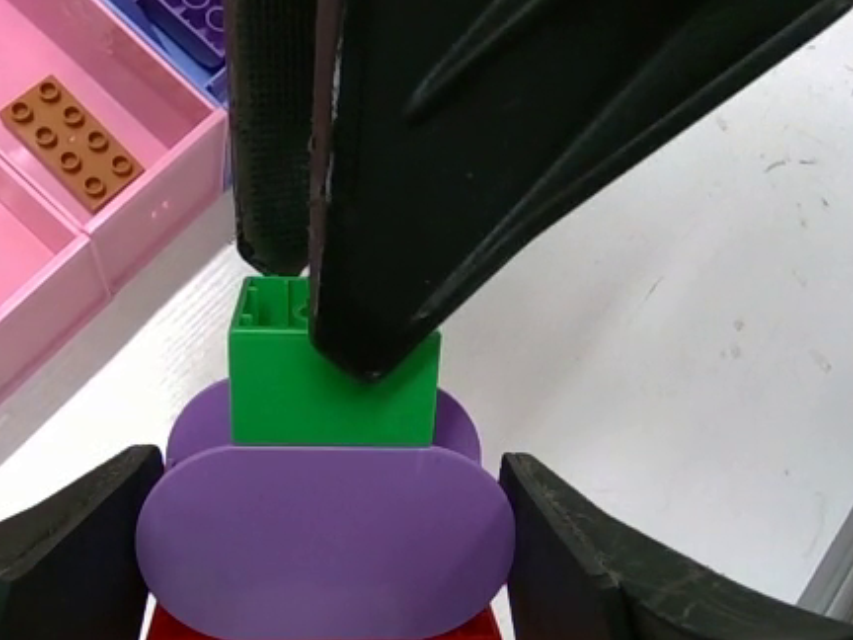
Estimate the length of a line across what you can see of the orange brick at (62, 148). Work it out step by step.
Actual size ≈ 3.2 cm
Edge pixels: (45, 166), (94, 119)
Size in the image = √((94 - 45)² + (166 - 119)²) = 68 px
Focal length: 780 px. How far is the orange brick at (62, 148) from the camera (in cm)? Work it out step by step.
Distance from the camera = focal length × actual size / size in the image = 780 × 3.2 / 68 = 36.7 cm
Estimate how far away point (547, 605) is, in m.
0.109
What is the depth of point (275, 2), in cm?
12.1
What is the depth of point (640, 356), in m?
0.404
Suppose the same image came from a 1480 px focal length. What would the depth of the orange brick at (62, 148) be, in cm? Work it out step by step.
Distance from the camera = focal length × actual size / size in the image = 1480 × 3.2 / 68 = 69.6 cm
